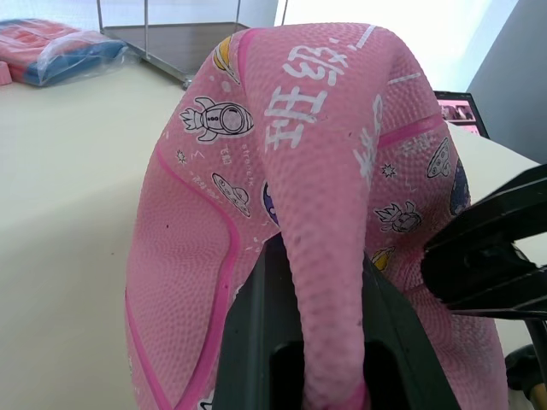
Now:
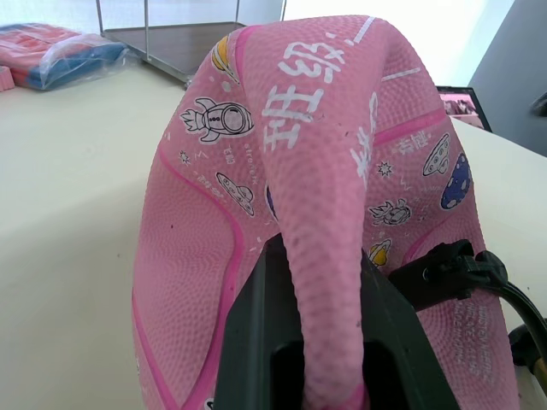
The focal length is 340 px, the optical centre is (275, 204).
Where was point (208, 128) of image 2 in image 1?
[206, 128]
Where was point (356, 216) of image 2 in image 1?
moved
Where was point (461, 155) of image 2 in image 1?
[458, 159]
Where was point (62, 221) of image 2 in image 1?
[56, 219]
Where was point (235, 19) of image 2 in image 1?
[236, 19]
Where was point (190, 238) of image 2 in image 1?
[183, 239]
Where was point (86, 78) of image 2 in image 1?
[84, 75]
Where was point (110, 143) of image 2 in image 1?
[107, 141]
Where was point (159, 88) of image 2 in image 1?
[157, 87]
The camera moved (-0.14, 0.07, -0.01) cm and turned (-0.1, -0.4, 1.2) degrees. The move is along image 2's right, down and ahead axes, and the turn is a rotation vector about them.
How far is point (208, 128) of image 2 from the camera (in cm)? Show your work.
Match in image 1: (206, 128)
Lens distortion: small
Without the rotation = (206, 128) rotated by (0.1, 0.4, -1.2) degrees = (207, 129)
Parallax in x = 207 − 208 = -1 px, too small to triangulate
Depth ≈ 11.2 cm
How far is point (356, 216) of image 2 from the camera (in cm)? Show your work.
Match in image 1: it moved, so can't triangulate
Depth ≈ 6.1 cm
